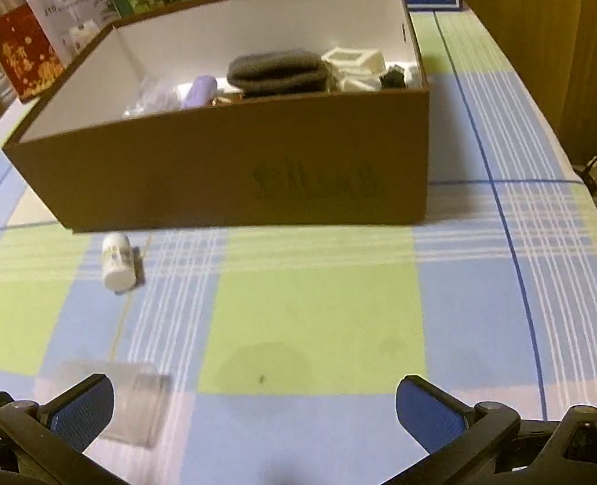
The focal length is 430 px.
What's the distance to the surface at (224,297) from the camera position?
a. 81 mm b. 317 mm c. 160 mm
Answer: b.
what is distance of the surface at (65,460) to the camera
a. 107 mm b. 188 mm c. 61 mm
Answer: c.
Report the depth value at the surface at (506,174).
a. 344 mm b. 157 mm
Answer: a.
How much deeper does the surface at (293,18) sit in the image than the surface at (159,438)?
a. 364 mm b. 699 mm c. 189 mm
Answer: c.
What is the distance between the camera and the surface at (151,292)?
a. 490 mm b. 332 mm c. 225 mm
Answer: b.
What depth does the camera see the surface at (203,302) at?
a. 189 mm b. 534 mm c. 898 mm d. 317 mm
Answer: d.
